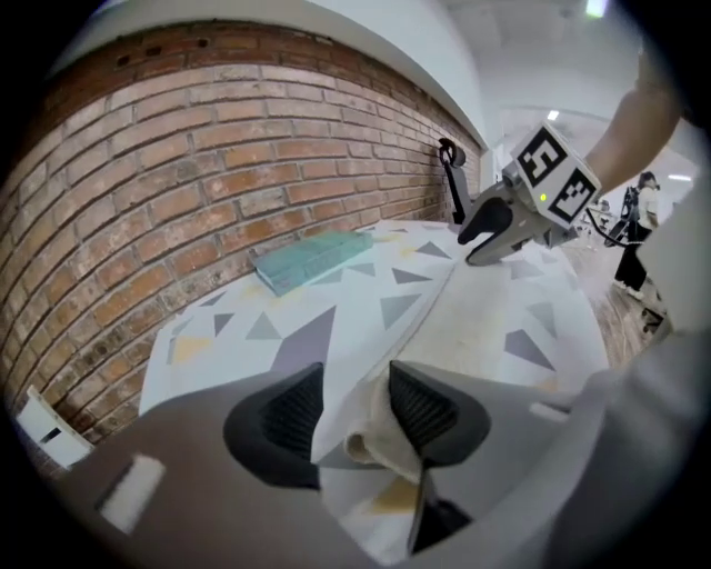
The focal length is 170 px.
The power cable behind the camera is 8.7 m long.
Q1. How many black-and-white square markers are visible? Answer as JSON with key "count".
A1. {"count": 2}

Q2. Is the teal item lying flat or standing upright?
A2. The teal item is lying flat.

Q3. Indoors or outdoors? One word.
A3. Indoors

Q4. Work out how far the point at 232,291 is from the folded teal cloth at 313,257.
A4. The distance is about 7.8 inches.

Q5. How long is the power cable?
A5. The power cable is 8.7 m long.

